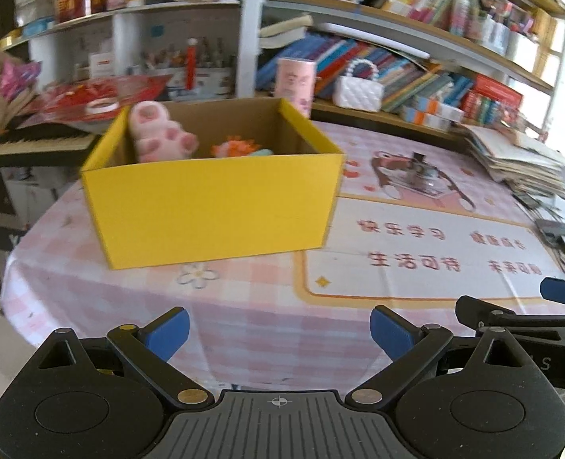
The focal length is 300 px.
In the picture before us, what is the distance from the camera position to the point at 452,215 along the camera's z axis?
453 mm

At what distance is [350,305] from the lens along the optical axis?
0.287 metres

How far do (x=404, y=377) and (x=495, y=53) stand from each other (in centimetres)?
92.7

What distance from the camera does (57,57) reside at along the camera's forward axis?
2.498 ft

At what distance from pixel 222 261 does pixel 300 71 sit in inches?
18.32

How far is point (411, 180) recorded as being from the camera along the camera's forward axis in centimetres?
51.0

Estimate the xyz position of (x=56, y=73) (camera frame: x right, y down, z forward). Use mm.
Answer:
(-885, -626, 792)

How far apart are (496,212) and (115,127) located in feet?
2.209

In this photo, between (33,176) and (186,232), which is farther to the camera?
(33,176)

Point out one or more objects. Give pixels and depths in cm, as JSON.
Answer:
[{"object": "yellow cardboard box", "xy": [212, 206], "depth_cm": 26.9}, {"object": "pink plush toy", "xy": [159, 134], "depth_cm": 35.3}, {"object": "pink checked tablecloth", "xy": [93, 266], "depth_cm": 28.2}]

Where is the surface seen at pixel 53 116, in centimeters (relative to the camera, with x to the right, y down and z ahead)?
(-53.5, -27.0, 50.7)

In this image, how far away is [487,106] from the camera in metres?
0.782

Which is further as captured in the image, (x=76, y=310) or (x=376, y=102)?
(x=376, y=102)

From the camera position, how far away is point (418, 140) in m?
0.782

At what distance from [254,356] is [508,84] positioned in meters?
1.276

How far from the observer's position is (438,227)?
1.378ft

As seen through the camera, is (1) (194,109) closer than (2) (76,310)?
No

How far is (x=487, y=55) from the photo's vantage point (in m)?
0.587
